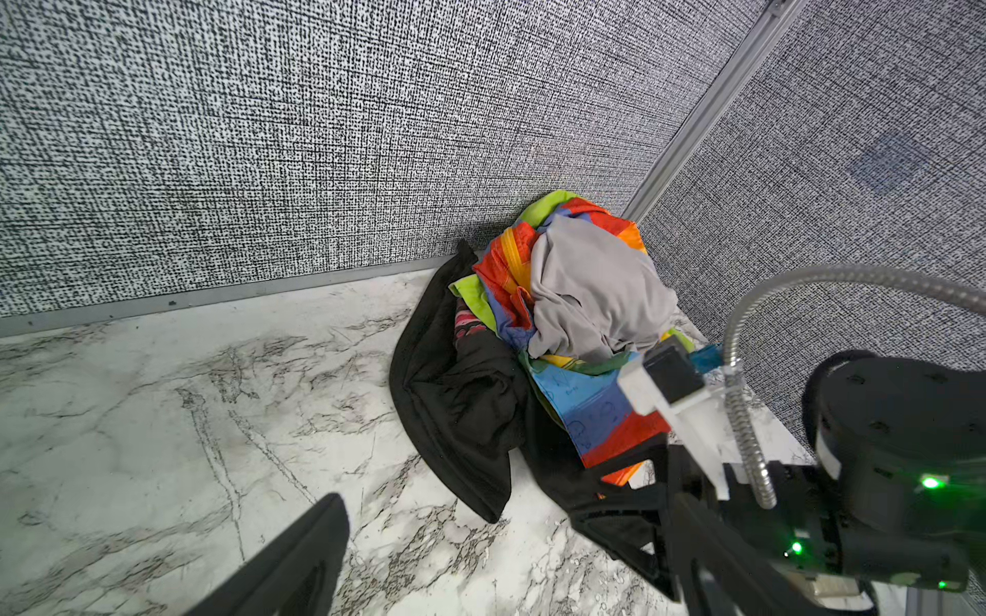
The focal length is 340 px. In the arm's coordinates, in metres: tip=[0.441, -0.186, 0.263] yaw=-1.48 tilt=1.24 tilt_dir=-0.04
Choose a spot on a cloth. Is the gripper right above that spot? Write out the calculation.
Cloth: at (604, 302)
Spot straight below the gripper: (384, 610)
Offset right in the picture ≈ 0.165 m
Offset up in the picture ≈ 0.243 m
Picture right, in the arm's axes = (cos(yaw), sin(yaw)) = (cos(-1.48), sin(-1.48)) = (0.091, -0.996)
Picture up, in the arm's axes = (-sin(yaw), cos(yaw)) = (0.996, 0.091)
Move = offset right × picture right + offset up × picture up = 0.165 × (0.091, -0.996) + 0.243 × (0.996, 0.091) = (0.257, -0.142) m
Goal = tip + move = (0.441, -0.186) + (0.257, -0.142) = (0.698, -0.328) m
Distance to move = √(0.257² + (-0.142)²) = 0.294 m
Lined up (within 0.02 m)? 0.294 ≥ 0.02, so no
